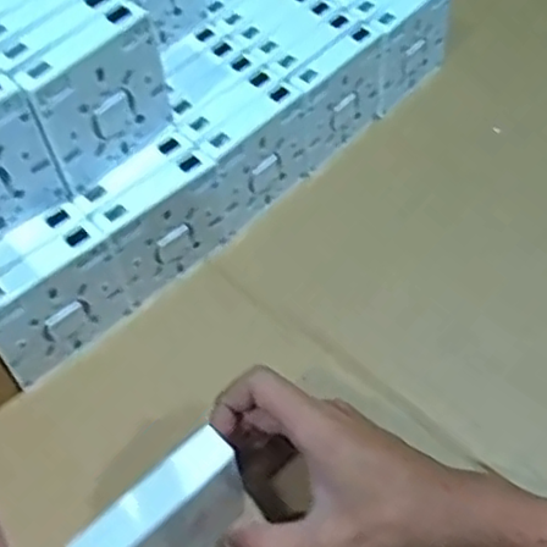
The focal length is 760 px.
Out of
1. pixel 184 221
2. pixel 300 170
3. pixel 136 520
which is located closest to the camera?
pixel 136 520

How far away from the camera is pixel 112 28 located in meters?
0.43

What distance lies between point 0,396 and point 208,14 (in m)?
0.31

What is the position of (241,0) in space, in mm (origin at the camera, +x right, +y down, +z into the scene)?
(-25, -210, 583)

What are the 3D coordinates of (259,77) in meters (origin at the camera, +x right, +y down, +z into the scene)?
(-0.010, -0.139, 0.537)

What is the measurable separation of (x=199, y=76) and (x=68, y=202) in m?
0.14

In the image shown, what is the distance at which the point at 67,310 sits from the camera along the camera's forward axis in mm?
479

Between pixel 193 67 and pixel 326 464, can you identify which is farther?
pixel 193 67

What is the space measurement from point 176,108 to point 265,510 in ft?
0.89

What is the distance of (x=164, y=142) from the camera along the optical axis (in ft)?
1.65

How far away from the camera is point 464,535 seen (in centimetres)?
36.4

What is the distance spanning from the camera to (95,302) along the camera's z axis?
19.37 inches

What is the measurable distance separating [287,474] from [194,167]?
0.652 ft

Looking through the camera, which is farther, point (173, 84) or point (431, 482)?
point (173, 84)

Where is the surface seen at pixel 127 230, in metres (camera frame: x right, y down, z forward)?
(-0.090, -0.027, 0.472)

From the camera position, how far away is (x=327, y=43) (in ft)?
1.82

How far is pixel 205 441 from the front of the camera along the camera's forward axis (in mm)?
377

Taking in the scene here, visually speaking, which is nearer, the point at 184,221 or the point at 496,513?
the point at 496,513

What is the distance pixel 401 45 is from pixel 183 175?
0.726ft

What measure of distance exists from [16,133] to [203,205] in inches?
5.20

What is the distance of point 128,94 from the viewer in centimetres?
46.6

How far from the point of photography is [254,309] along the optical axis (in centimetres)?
53.0

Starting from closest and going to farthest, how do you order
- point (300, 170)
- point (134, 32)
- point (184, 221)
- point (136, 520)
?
point (136, 520) → point (134, 32) → point (184, 221) → point (300, 170)
